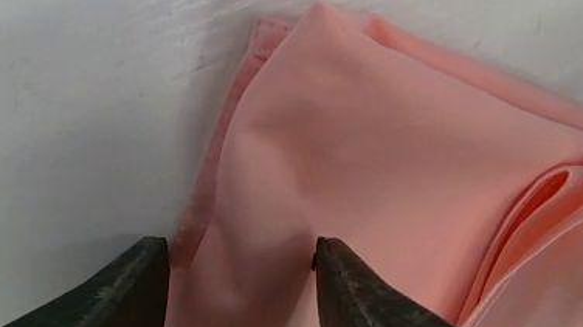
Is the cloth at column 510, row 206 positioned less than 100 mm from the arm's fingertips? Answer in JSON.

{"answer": true}

